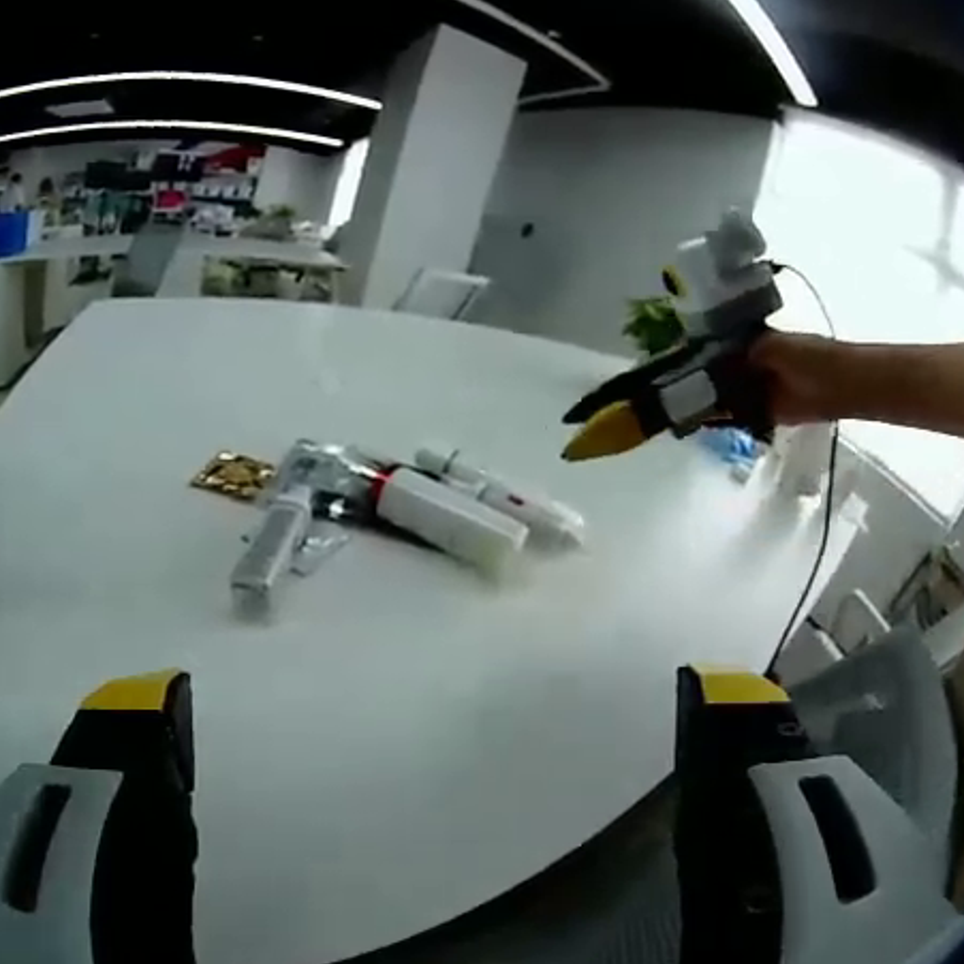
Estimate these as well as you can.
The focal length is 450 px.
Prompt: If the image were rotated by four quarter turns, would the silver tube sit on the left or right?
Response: Left.

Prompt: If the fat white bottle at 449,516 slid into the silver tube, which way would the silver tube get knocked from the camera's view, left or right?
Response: Left.

